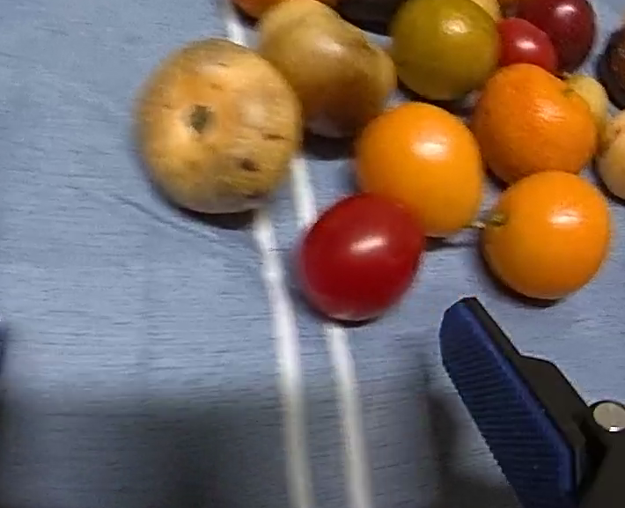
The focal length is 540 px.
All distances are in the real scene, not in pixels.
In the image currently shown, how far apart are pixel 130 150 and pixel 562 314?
0.464 feet

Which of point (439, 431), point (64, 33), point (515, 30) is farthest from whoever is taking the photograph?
point (515, 30)

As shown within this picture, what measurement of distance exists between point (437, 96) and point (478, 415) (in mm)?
112

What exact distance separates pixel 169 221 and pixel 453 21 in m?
0.109

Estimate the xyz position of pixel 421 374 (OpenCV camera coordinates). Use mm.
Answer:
(29, 32, 137)

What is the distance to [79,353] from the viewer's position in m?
0.118

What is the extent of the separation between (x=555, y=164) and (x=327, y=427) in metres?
0.103

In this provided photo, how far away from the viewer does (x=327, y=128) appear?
15.2cm

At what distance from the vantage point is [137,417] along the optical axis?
4.53 inches

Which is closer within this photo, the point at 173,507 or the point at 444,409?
the point at 173,507

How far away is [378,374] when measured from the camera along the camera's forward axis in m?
0.134

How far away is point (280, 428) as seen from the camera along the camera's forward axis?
0.122 m

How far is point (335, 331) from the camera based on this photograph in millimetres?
137

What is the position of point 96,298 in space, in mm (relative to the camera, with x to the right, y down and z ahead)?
(-52, 12, 125)

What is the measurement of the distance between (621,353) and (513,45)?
11.5 cm

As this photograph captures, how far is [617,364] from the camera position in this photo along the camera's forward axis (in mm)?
155

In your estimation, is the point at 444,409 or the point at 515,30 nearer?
the point at 444,409

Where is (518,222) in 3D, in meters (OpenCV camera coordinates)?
(0.056, -0.007, 0.141)

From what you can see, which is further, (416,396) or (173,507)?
(416,396)

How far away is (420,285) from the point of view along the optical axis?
0.501 feet

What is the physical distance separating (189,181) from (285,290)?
3.7 centimetres

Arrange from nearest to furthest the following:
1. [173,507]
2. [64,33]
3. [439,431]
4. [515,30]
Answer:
[173,507] → [439,431] → [64,33] → [515,30]

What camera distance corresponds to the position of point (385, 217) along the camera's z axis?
0.417 ft
